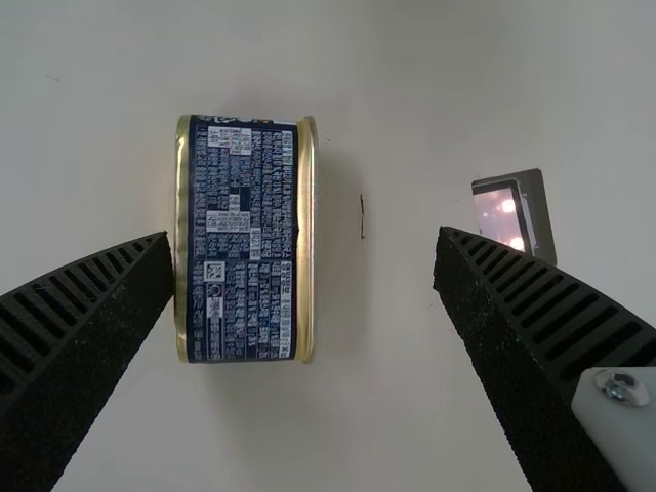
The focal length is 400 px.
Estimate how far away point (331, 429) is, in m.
0.211
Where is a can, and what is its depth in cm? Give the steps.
Location: (247, 171)
Endpoints: (243, 360), (247, 119)
Span in the image = sqrt((247 - 243)**2 + (360 - 119)**2) = 241 px
Physical span ~ 8.9 cm
Depth = focal length * physical span / span in the image = 400 * 8.9 / 241 = 14.8 cm
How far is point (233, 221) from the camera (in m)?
0.144
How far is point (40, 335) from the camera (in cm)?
7.6
